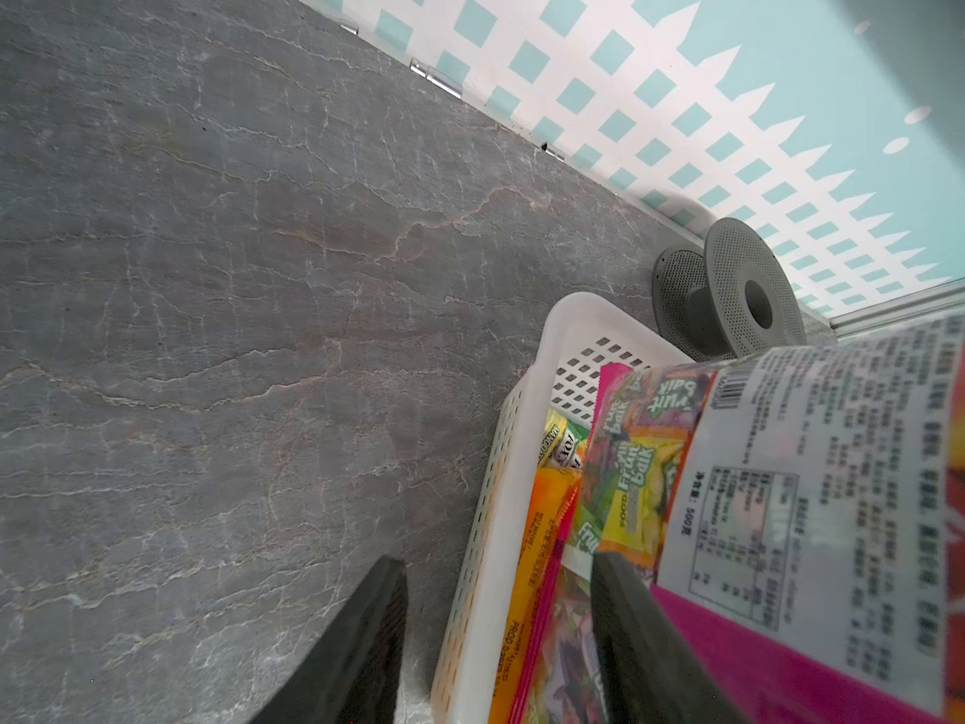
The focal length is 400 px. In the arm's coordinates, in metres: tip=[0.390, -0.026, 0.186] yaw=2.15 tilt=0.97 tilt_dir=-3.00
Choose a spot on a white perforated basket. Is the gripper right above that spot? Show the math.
White perforated basket: pixel (594, 335)
Where the gripper would land: (337, 545)
Gap right in the picture ≈ 0.119 m
Gap up in the picture ≈ 0.112 m
Picture right, in the arm's axes = (cos(yaw), sin(yaw)) = (cos(2.15), sin(2.15)) = (-0.547, 0.837)
Picture up, in the arm's axes = (-sin(yaw), cos(yaw)) = (-0.837, -0.547)
Move = gap right · picture right + gap up · picture up = 0.119 · (-0.547, 0.837) + 0.112 · (-0.837, -0.547) = (-0.159, 0.038) m
New position = tip + move = (0.390, -0.026) + (-0.159, 0.038) = (0.231, 0.012) m
Distance to move = √((-0.159)² + 0.038²) = 0.163 m
Lined up (within 0.02 m)? 0.163 ≥ 0.02, so no
